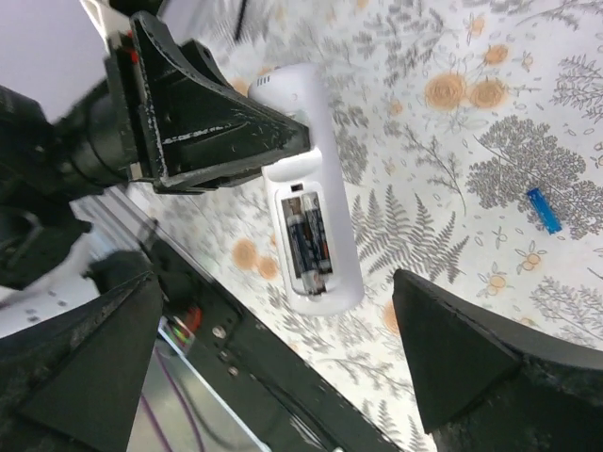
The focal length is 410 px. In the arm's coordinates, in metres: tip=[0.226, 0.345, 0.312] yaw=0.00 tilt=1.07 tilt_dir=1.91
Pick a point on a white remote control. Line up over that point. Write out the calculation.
White remote control: at (303, 181)
Spot straight below the gripper: (361, 277)
Gap right in the picture ≈ -0.024 m
Gap up in the picture ≈ 0.053 m
Picture right, in the arm's axes = (cos(yaw), sin(yaw)) = (cos(0.00), sin(0.00)) = (1.000, 0.000)
Picture up, in the arm's axes = (-sin(yaw), cos(yaw)) = (0.000, 1.000)
Move = gap right * picture right + gap up * picture up = -0.024 * (1.000, 0.000) + 0.053 * (0.000, 1.000) = (-0.024, 0.053) m
Target = tip + move = (0.226, 0.345) + (-0.024, 0.053) = (0.202, 0.398) m
Distance to move = sqrt((-0.024)^2 + 0.053^2) = 0.058 m
Lined up before the move (within 0.02 m)? 0.058 >= 0.02, so no
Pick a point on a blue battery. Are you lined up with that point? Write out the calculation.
Blue battery: at (540, 204)
Spot straight below the gripper: (361, 277)
Gap right in the picture ≈ 0.090 m
Gap up in the picture ≈ 0.061 m
Picture right, in the arm's axes = (cos(yaw), sin(yaw)) = (cos(0.00), sin(0.00)) = (1.000, 0.000)
Picture up, in the arm's axes = (-sin(yaw), cos(yaw)) = (0.000, 1.000)
Move = gap right * picture right + gap up * picture up = 0.090 * (1.000, 0.000) + 0.061 * (0.000, 1.000) = (0.090, 0.061) m
Target = tip + move = (0.226, 0.345) + (0.090, 0.061) = (0.316, 0.406) m
Distance to move = sqrt(0.090^2 + 0.061^2) = 0.109 m
Lined up (within 0.02 m)? 0.109 >= 0.02, so no
